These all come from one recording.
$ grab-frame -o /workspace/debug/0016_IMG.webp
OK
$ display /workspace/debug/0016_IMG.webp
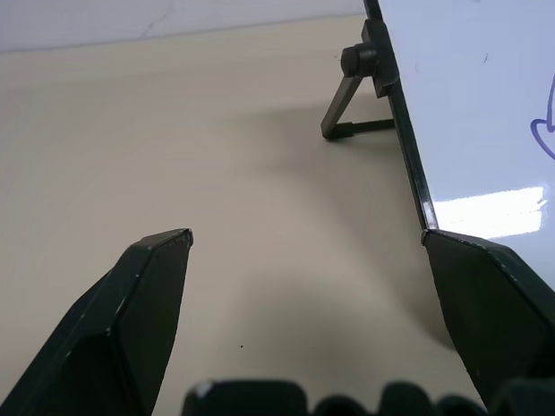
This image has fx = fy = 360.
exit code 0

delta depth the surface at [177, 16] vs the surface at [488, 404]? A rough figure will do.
around 318 millimetres
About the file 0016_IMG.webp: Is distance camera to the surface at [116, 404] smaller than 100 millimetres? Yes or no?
yes
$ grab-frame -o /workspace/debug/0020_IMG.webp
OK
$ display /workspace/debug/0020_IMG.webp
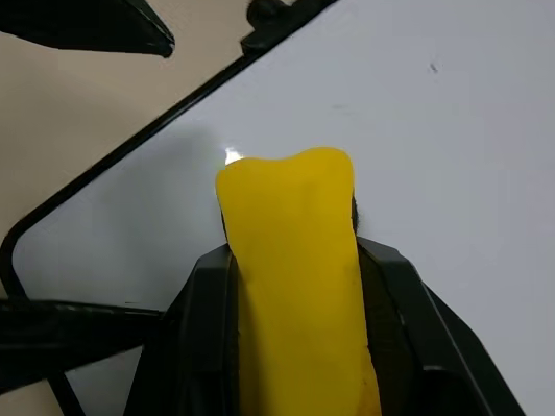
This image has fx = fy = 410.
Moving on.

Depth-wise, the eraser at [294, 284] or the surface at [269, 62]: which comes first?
the eraser at [294, 284]
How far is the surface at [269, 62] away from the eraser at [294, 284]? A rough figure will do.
around 79 millimetres
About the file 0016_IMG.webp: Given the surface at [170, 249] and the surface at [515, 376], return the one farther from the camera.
the surface at [170, 249]
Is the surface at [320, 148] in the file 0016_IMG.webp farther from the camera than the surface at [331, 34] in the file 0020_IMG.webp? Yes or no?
yes
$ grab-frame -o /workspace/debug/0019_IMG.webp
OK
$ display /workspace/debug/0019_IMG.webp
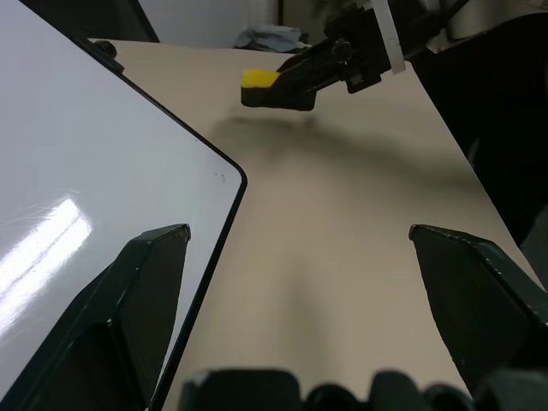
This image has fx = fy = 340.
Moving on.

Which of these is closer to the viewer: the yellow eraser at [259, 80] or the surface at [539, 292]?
the surface at [539, 292]
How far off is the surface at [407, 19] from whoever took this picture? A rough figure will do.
around 235 millimetres
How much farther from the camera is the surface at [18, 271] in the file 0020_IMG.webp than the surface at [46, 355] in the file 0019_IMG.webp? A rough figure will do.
56 millimetres
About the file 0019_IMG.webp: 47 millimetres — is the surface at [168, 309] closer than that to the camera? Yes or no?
no
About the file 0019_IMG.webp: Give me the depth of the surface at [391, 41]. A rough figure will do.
around 238 millimetres
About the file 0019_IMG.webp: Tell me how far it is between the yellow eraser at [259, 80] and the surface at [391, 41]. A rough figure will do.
around 113 millimetres
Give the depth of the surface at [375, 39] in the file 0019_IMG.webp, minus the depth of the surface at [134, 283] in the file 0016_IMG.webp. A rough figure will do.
179 millimetres
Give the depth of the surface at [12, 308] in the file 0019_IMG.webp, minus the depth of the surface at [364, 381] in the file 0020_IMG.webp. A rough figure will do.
20 millimetres
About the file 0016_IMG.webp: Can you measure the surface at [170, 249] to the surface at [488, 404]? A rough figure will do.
around 78 millimetres
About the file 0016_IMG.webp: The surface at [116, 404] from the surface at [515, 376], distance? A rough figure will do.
around 75 millimetres
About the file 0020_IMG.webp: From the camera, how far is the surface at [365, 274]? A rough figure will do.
around 87 millimetres
